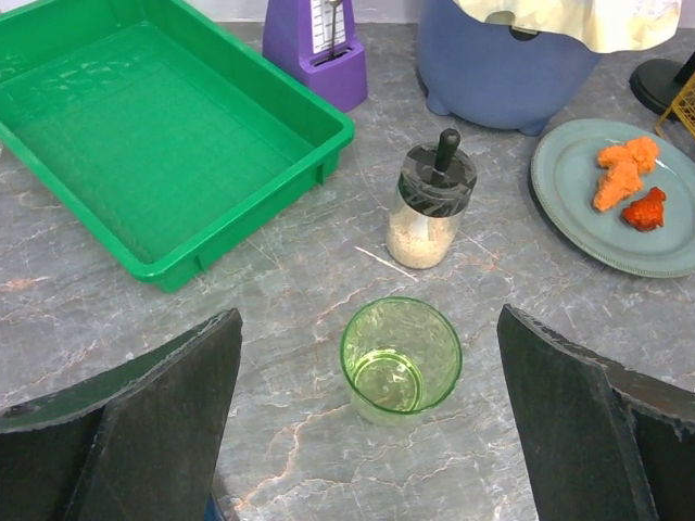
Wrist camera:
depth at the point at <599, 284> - 455 mm
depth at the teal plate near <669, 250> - 469 mm
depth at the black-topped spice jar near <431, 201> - 364 mm
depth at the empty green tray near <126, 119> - 524 mm
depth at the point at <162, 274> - 368 mm
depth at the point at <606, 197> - 477 mm
